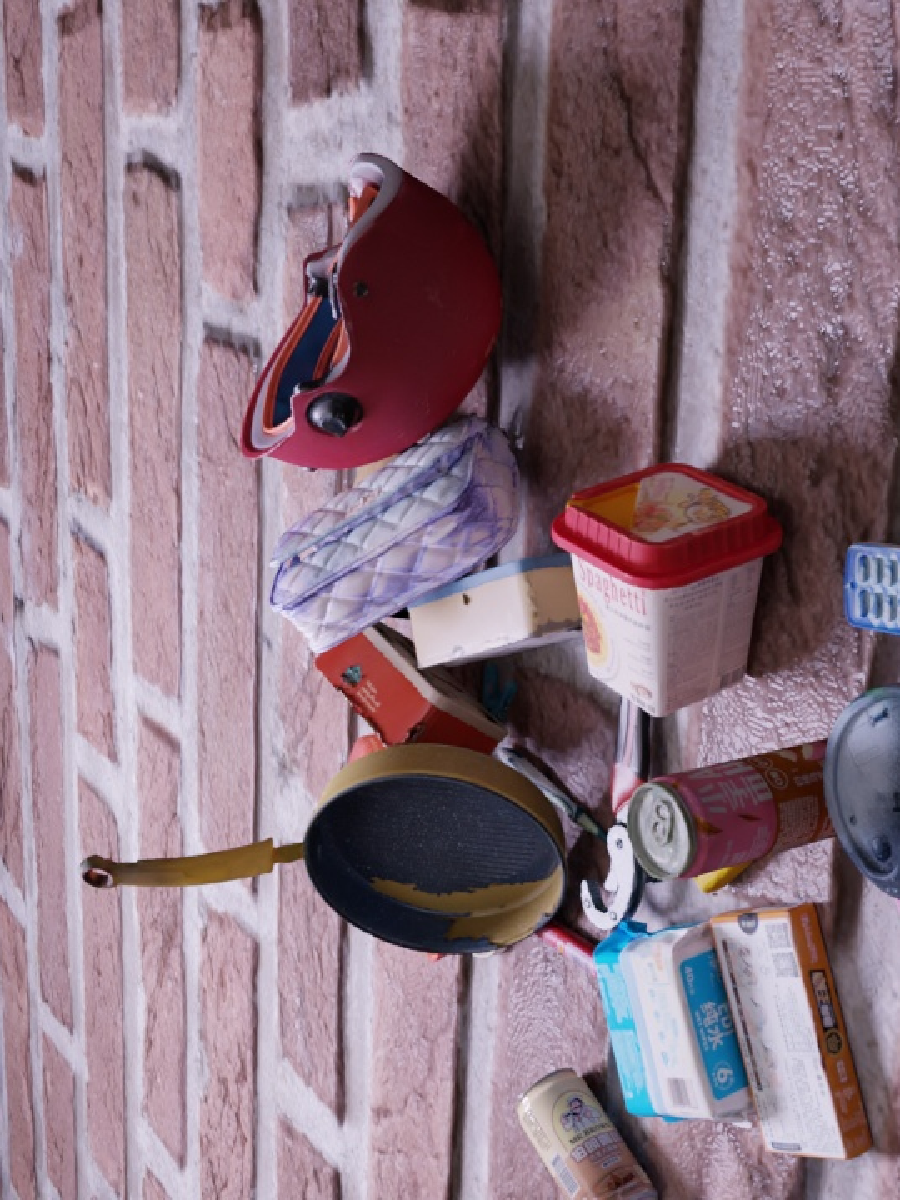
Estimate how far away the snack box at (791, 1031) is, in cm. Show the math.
Edges: (761, 907), (822, 1158)
True size ≈ 16.1 cm
Size in the image = √((822 - 761)² + (1158 - 907)²) = 258 px
Focal length ≈ 1530 px
Distance = focal length × true size / size in the image = 1530 × 16.1 / 258 = 95.5 cm
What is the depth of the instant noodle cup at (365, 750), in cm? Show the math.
Edges: (352, 740), (441, 959)
True size ≈ 19.6 cm
Size in the image = √((441 - 352)² + (959 - 740)²) = 236 px
Distance = focal length × true size / size in the image = 1530 × 19.6 / 236 = 127.1 cm
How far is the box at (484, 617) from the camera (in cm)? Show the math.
Edges: (412, 631), (576, 592)
True size ≈ 12.1 cm
Size in the image = √((576 - 412)² + (631 - 592)²) = 169 px
Distance = focal length × true size / size in the image = 1530 × 12.1 / 169 = 109.5 cm
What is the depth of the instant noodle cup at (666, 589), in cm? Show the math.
Edges: (666, 462), (666, 716)
True size ≈ 15.7 cm
Size in the image = 716 - 462 = 254 px
Distance = focal length × true size / size in the image = 1530 × 15.7 / 254 = 94.6 cm
